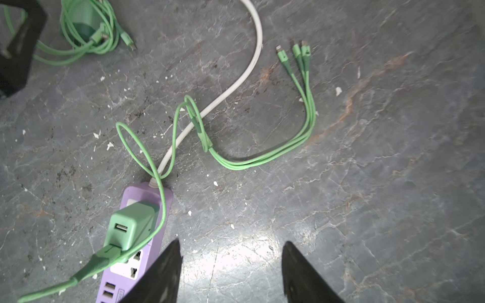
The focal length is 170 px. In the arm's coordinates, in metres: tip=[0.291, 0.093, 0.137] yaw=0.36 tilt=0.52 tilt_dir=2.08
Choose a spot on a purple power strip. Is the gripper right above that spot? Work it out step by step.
Purple power strip: pixel (137, 261)
Going straight down, the gripper lands at: (239, 197)
Error right in the image: about -0.119 m
Error up in the image: about -0.065 m
Image right, in the arm's axes = (cos(yaw), sin(yaw)) = (cos(0.36), sin(0.36)) = (0.936, 0.352)
Image up, in the arm's axes = (-sin(yaw), cos(yaw)) = (-0.352, 0.936)
Move = error right * image right + error up * image up = -0.119 * (0.936, 0.352) + (-0.065) * (-0.352, 0.936) = (-0.089, -0.103) m
New position = tip + move = (0.291, 0.093) + (-0.089, -0.103) = (0.202, -0.010) m
Length of the move = sqrt((-0.089)^2 + (-0.103)^2) = 0.136 m
Lined up (within 0.02 m)? 0.136 >= 0.02, so no
